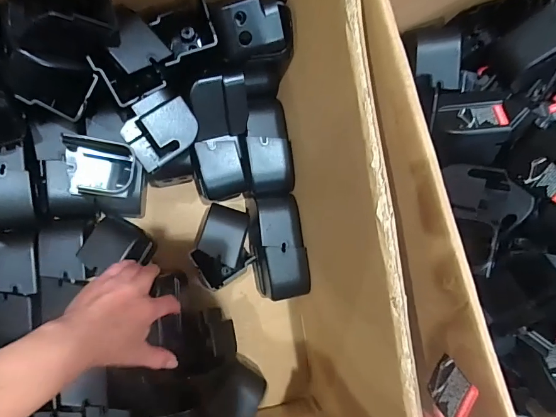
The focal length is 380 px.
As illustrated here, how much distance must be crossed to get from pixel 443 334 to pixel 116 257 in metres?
0.341

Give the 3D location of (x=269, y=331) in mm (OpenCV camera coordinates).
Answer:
(-14, 176, 544)

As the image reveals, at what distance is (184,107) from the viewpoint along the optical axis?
1.325 feet

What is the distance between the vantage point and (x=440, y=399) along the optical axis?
293 millimetres

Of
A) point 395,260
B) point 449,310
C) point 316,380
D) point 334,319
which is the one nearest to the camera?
point 395,260

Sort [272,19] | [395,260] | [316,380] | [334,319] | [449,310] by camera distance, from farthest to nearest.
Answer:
[316,380], [334,319], [272,19], [449,310], [395,260]

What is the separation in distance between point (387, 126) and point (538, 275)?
0.260 m

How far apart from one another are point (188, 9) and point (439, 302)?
39.5cm

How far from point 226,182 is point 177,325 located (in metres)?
0.182

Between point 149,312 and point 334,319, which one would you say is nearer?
point 149,312

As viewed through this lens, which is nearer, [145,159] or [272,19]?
[272,19]

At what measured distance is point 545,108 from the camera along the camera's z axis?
49.4cm

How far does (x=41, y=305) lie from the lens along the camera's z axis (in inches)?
16.24

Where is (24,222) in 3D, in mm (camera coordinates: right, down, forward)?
(-294, 17, 417)

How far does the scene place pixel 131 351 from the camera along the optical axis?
1.118ft

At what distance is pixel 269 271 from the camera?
18.83 inches

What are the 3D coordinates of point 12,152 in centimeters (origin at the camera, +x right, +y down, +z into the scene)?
(-30.8, -6.5, 41.5)

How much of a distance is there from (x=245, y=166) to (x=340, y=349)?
9.42 inches

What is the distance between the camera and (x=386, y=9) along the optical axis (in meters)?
0.305

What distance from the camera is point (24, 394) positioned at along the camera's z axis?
251mm

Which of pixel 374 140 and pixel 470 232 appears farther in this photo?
pixel 470 232

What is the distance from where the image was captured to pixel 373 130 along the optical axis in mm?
294

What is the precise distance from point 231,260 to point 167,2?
0.981 ft
